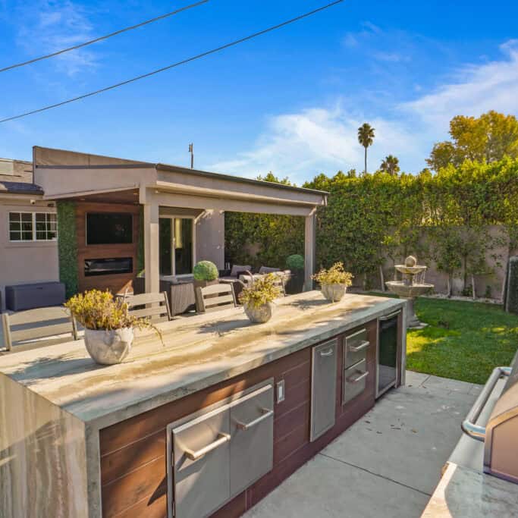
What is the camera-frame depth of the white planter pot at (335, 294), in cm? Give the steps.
Opposite edges: (320, 290), (346, 290)
Physical span across the view ≈ 29.4 cm
Span in pixels = 346 − 320 = 26 px
Focal length ≈ 390 px
Distance = focal length × physical span ÷ span in pixels = 390 × 29.4 ÷ 26 = 441.0 cm
